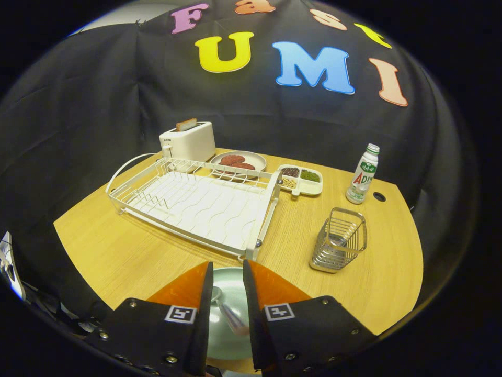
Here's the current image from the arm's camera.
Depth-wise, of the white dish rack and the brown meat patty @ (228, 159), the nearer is the white dish rack.
